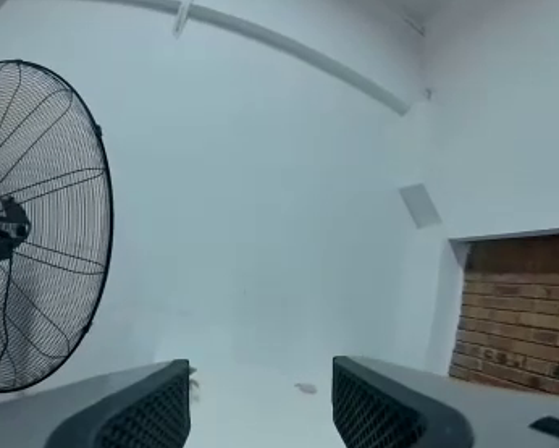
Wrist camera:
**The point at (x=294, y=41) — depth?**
96.4cm

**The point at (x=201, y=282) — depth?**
75.2cm

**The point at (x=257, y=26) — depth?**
90.7cm

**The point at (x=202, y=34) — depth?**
86.2cm

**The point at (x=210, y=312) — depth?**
74.9cm

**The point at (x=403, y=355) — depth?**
100.5cm

